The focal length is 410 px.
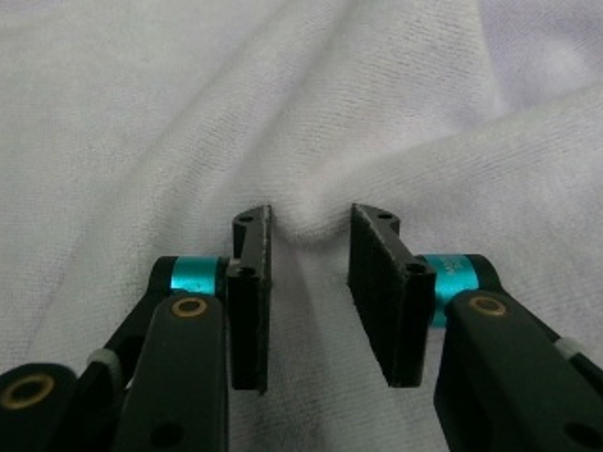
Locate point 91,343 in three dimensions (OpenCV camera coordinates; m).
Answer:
(-0.058, 0.032, 0.108)

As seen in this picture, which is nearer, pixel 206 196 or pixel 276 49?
pixel 206 196

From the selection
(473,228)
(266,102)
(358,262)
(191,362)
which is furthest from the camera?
(266,102)

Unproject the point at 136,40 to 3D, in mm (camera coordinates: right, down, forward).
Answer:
(-79, -89, 190)

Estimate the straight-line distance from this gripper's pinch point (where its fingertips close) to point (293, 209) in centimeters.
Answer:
1.8

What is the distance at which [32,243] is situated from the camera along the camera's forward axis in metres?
0.152

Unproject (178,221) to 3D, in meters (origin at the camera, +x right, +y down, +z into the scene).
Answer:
(-0.041, -0.002, 0.133)

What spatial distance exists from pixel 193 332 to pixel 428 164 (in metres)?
0.098

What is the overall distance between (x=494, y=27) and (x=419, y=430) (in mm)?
166

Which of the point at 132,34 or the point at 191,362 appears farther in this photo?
the point at 132,34

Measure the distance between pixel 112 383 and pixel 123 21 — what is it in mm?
191

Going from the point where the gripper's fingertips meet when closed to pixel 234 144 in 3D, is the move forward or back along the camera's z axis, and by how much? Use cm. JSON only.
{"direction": "forward", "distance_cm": 3.4}

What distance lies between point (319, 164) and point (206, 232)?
4.3 centimetres

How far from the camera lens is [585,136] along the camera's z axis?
0.137 meters

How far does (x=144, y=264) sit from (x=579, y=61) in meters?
0.186

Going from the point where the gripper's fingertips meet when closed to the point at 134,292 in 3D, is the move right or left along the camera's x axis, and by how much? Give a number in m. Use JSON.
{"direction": "left", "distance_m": 0.048}

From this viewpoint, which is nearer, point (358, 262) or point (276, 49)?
point (358, 262)

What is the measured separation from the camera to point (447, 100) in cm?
15.1

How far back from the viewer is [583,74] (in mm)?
173

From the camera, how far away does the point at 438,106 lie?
15.0 cm

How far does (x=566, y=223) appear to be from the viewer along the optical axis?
127 millimetres

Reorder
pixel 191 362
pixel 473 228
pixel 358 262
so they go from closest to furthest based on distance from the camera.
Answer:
pixel 191 362 < pixel 358 262 < pixel 473 228

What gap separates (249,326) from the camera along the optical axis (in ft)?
0.252

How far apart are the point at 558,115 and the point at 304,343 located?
0.112 metres

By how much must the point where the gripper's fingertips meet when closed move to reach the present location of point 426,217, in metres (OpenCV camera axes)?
(0.039, -0.009, 0.018)

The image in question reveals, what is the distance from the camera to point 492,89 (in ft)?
0.530

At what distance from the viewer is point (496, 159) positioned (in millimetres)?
135
